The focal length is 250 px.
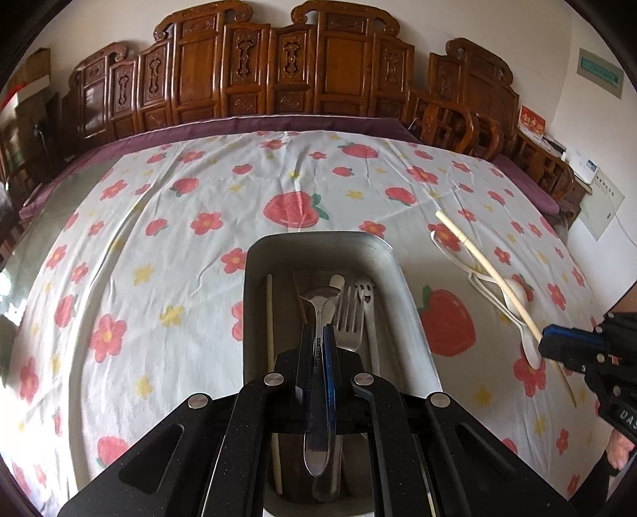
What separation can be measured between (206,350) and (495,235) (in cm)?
43.6

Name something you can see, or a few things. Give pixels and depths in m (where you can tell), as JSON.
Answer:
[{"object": "chopstick", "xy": [269, 314], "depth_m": 0.210}, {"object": "grey metal tray", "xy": [254, 278], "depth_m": 0.198}, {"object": "metal spoon", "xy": [320, 302]}]

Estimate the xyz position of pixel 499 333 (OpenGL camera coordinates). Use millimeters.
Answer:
(203, -71, -213)

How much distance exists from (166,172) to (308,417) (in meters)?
0.472

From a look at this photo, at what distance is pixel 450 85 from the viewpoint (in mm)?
878

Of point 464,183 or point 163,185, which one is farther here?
point 464,183

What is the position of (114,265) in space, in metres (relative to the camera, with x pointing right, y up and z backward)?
(-0.255, 0.006, -0.229)

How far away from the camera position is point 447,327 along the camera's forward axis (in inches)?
8.55

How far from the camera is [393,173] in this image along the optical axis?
40.5cm

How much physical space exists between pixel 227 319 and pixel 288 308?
0.186 ft

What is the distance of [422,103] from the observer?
827 millimetres

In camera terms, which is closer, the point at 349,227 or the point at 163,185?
the point at 349,227

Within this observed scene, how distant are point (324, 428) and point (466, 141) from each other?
0.856 meters

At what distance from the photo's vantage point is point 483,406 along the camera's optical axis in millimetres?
164

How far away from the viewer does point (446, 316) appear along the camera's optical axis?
0.226 m

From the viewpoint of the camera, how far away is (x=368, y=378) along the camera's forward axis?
0.261 feet

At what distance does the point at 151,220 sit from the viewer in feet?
0.926

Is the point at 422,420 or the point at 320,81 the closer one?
the point at 422,420
